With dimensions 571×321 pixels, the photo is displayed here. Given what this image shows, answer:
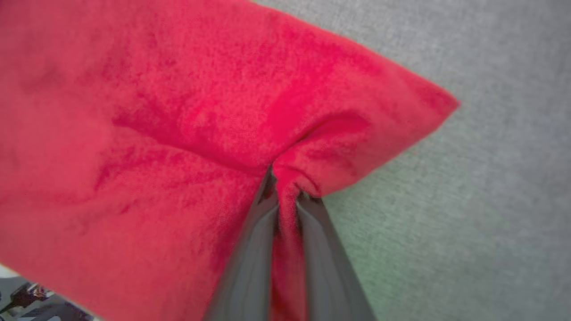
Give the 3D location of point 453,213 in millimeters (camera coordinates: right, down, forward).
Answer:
(70, 22, 88)

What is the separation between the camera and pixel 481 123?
8.7 centimetres

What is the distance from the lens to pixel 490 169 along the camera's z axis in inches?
3.38

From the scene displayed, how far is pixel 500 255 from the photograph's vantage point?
8.6 cm

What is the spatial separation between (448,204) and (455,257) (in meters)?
0.022

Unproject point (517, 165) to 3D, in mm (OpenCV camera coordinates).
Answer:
(95, 2, 84)

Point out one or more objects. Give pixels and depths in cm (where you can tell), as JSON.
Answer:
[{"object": "garment", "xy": [178, 111]}, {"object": "bare cushion", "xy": [468, 201], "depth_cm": 8.7}]

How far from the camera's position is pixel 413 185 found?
0.090 meters

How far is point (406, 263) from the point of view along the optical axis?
0.090 metres

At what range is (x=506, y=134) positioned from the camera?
85mm

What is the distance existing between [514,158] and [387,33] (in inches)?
2.88

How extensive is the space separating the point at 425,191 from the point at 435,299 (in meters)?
0.048

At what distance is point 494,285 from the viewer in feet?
0.284

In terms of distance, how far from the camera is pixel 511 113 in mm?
85

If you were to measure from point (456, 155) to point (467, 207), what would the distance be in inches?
0.86
